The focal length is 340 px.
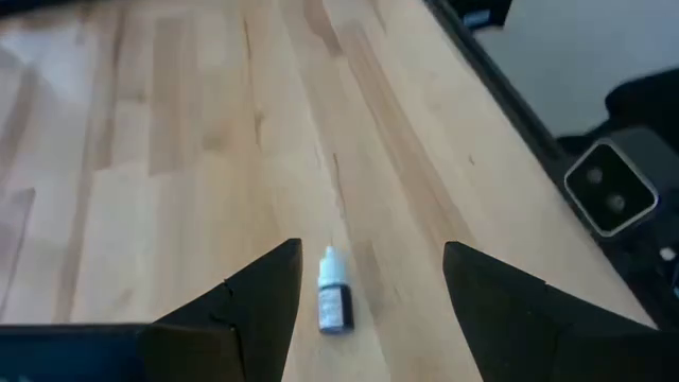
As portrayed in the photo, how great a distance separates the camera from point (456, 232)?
0.216m

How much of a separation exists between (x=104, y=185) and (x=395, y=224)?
8.72 inches

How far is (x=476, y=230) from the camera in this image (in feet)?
0.709

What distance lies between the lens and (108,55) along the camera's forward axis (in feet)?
1.138

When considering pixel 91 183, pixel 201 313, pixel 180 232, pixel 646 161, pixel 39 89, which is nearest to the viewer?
pixel 201 313

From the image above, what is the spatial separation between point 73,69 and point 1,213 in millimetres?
164

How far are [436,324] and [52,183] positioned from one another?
0.301m

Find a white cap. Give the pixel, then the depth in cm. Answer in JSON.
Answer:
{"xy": [331, 268], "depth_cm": 19.6}

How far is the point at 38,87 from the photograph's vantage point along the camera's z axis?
1.081 feet

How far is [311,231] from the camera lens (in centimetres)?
22.6

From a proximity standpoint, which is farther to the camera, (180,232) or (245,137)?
(245,137)

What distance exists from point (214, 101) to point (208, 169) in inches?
2.89

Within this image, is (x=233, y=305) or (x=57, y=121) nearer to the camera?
(x=233, y=305)

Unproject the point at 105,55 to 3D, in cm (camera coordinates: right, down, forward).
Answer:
(-24.2, -14.1, 34.8)

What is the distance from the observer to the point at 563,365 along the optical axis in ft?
0.187

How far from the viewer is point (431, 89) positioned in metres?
0.283

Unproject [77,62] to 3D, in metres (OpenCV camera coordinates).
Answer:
(-0.269, -0.134, 0.346)

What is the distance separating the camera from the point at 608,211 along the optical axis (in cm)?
18.7
